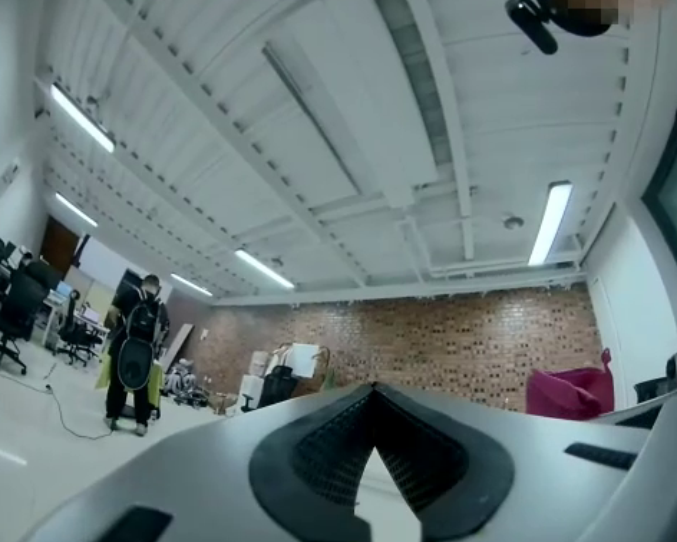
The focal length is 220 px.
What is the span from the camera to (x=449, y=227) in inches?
93.26

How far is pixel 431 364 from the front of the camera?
2552mm

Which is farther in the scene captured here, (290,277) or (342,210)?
(290,277)

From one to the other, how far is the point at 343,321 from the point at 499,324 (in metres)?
2.412

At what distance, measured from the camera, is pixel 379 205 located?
236.9cm

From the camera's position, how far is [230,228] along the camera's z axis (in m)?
3.388

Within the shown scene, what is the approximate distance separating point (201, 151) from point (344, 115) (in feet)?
5.946

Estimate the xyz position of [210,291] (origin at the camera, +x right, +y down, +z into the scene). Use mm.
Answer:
(-3681, 575, 5858)

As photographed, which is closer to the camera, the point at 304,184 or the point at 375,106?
the point at 375,106

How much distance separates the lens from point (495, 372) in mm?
2066

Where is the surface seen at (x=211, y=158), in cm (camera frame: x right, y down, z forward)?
(-147.3, -127.4, 219.9)

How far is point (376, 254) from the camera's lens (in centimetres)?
322.5

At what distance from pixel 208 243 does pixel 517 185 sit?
190.08 inches

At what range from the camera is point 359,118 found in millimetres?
1292

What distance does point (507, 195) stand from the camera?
1770 millimetres

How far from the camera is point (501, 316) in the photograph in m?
2.345

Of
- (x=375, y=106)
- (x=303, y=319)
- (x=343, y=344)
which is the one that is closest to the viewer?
(x=375, y=106)

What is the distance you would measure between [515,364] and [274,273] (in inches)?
145.10

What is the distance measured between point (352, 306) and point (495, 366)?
2.393 metres

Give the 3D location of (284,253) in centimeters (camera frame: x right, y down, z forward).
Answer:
(-91.9, -30.6, 369.1)

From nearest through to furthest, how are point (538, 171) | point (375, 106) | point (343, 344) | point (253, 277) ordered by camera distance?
point (375, 106) → point (538, 171) → point (343, 344) → point (253, 277)

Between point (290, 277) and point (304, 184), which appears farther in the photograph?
point (290, 277)

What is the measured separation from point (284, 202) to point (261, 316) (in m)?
3.298
